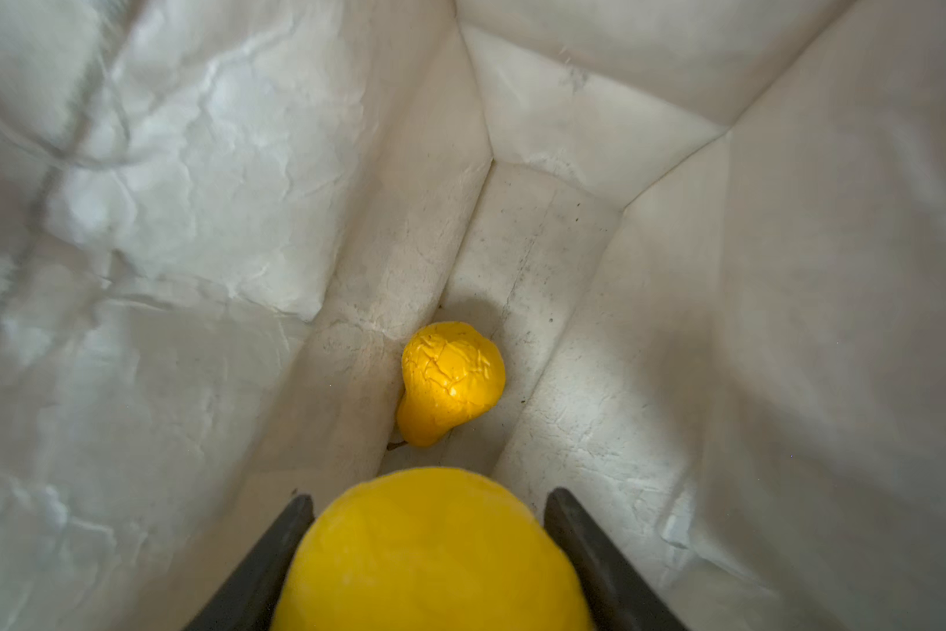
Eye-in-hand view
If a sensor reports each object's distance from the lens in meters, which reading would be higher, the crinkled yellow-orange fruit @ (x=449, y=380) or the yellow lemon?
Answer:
the crinkled yellow-orange fruit
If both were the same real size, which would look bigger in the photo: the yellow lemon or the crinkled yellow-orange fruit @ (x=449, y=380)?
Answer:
the yellow lemon
